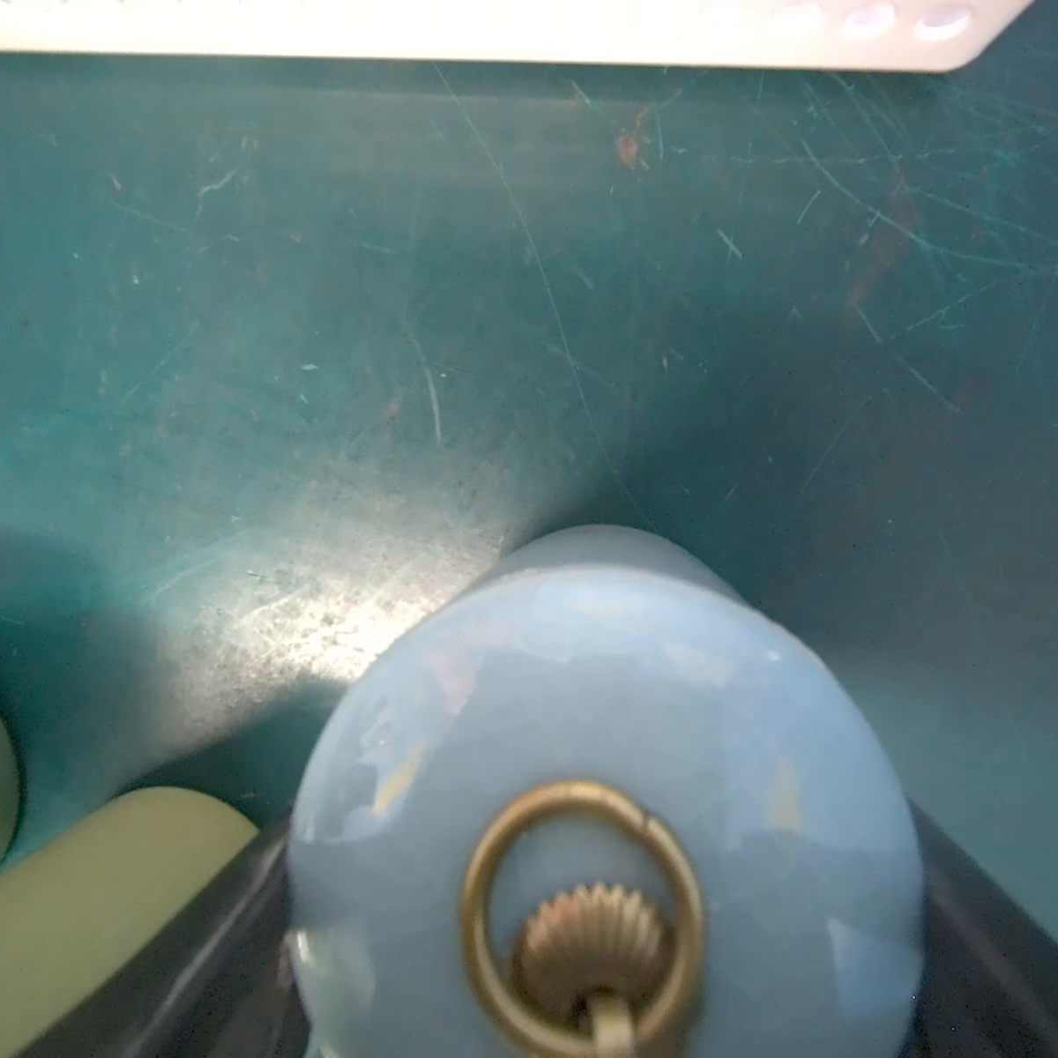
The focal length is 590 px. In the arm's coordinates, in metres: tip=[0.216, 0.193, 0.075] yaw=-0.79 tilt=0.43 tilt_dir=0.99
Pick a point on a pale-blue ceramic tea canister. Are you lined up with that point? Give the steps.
Pale-blue ceramic tea canister: at (595, 715)
Where the gripper would land: (572, 845)
Gap right in the picture ≈ 0.005 m
Gap up in the picture ≈ 0.029 m
Picture right, in the arm's axes = (cos(yaw), sin(yaw)) = (cos(-0.79), sin(-0.79)) = (0.704, -0.710)
Picture up, in the arm's axes = (-sin(yaw), cos(yaw)) = (0.710, 0.704)
Move = gap right × picture right + gap up × picture up = 0.005 × (0.704, -0.710) + 0.029 × (0.710, 0.704) = (0.024, 0.017) m
Target = tip + move = (0.216, 0.193) + (0.024, 0.017) = (0.240, 0.210) m
Distance to move = √(0.024² + 0.017²) = 0.029 m
Lined up (within 0.02 m)? 0.029 ≥ 0.02, so no
